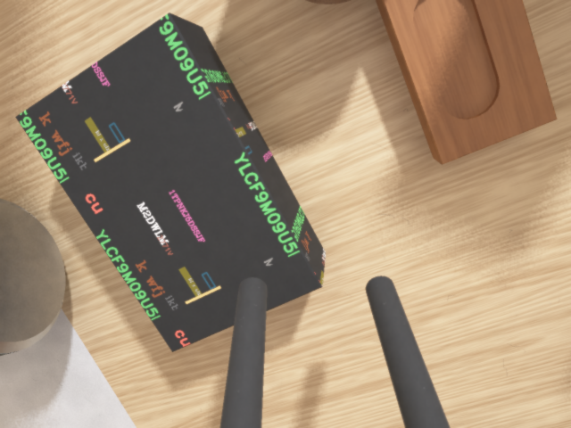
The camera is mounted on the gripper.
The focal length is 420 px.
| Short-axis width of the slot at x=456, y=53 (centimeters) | 2.3 |
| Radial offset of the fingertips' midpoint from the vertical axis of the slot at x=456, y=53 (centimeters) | 9.7 |
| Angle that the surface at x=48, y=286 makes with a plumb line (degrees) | 0 |
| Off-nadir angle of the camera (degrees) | 18 |
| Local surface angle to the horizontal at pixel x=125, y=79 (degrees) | 0 |
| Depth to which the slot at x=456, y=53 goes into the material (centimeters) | 0.3 |
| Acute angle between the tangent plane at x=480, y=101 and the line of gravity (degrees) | 90 |
